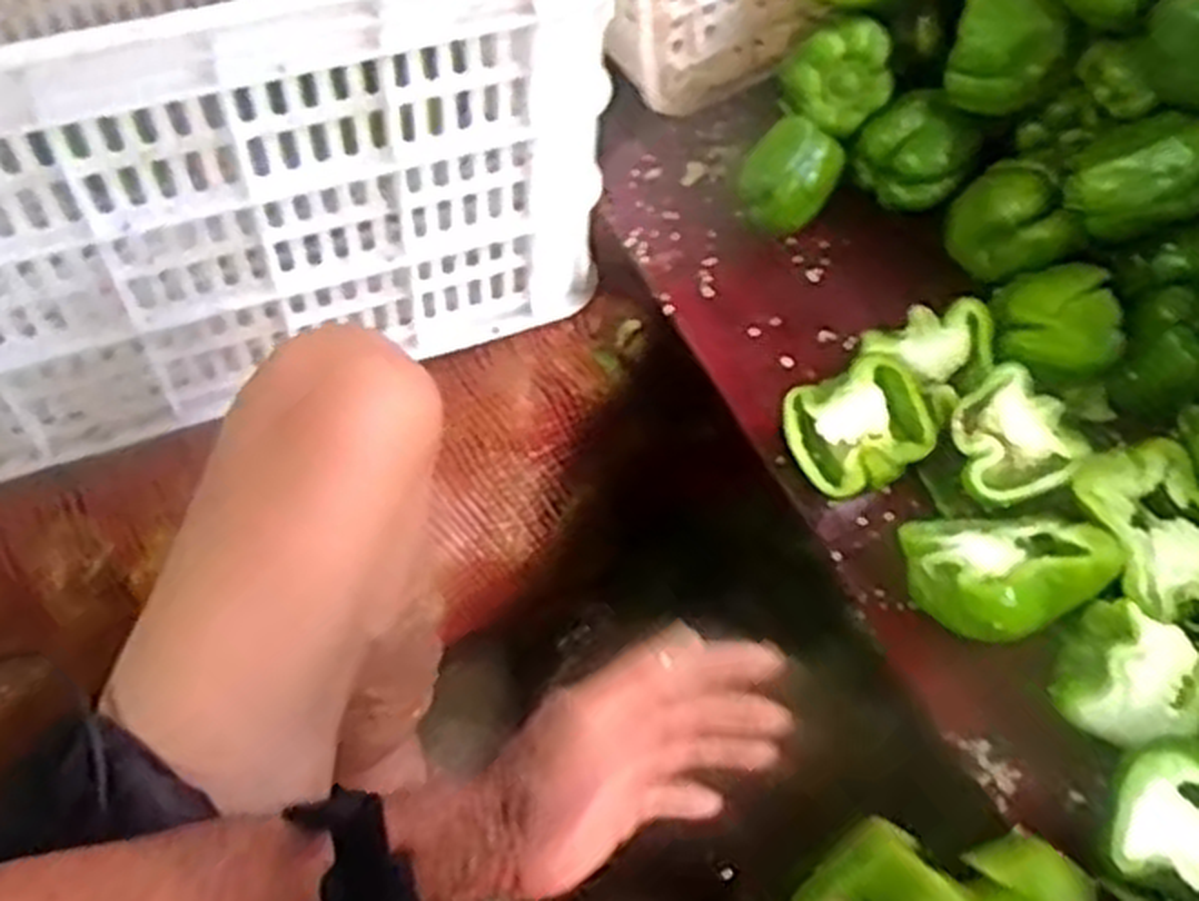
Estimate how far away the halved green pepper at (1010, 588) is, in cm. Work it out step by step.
Edge pixels: (905, 572), (1124, 568)
True size ≈ 12.0 cm
Size in pixels = √((1124 - 905)² + (572 - 568)²) = 219 px
Focal length ≈ 1090 px
Depth = focal length · true size / size in pixels = 1090 · 12.0 / 219 = 59.7 cm
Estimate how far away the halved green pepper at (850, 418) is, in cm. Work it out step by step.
Edge pixels: (794, 459), (927, 396)
True size ≈ 8.5 cm
Size in pixels = √((927 - 794)² + (459 - 396)²) = 147 px
Depth = focal length · true size / size in pixels = 1090 · 8.5 / 147 = 63.0 cm
